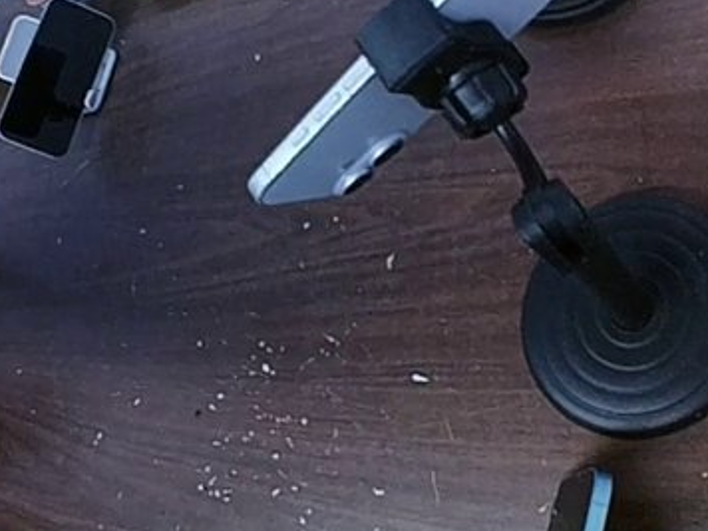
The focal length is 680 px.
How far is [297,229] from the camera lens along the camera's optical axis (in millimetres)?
419

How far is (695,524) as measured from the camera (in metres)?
0.257

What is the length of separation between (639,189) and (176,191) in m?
0.332

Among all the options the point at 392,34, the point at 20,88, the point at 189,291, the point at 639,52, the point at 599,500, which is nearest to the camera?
the point at 392,34

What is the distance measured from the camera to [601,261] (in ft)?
0.688

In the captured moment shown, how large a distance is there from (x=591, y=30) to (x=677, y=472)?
23.2 centimetres

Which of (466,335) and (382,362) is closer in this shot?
(466,335)

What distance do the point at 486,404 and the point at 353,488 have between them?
0.088 meters

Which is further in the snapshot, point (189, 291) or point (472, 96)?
point (189, 291)

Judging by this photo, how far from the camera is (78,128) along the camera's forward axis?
0.604 metres

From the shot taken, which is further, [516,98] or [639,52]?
[639,52]

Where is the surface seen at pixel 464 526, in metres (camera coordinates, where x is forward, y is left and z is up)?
(0.315, -0.055, -0.129)

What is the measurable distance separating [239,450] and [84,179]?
0.309 meters

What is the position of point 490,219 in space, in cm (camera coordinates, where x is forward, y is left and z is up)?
(34.9, -7.1, 2.4)

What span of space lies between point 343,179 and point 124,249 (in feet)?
1.019

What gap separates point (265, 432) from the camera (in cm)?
39.4

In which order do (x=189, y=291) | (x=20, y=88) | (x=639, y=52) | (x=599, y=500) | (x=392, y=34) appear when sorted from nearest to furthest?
(x=392, y=34) < (x=599, y=500) < (x=639, y=52) < (x=189, y=291) < (x=20, y=88)

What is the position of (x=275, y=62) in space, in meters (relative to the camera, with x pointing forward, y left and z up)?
(0.470, 0.056, 0.146)

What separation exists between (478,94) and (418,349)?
0.180 meters

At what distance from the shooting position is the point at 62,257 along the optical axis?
56.1 cm

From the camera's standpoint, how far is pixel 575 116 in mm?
336

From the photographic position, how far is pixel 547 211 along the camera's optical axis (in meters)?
0.172

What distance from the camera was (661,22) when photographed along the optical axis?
31.9cm
